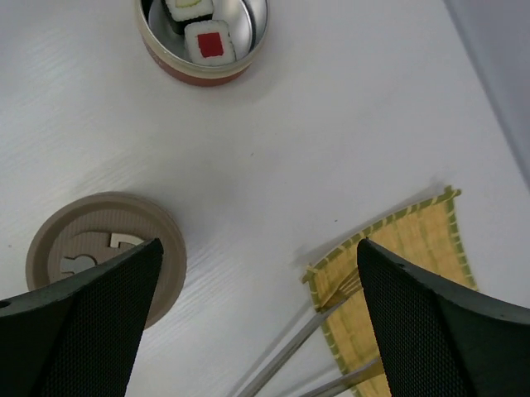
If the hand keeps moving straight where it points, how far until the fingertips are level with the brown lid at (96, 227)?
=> It's 6.4 centimeters.
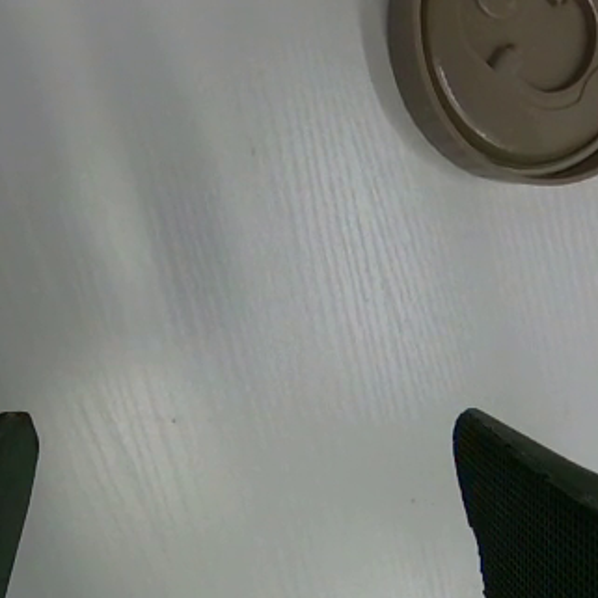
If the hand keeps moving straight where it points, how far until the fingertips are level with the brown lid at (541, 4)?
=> It's 18.0 centimeters.
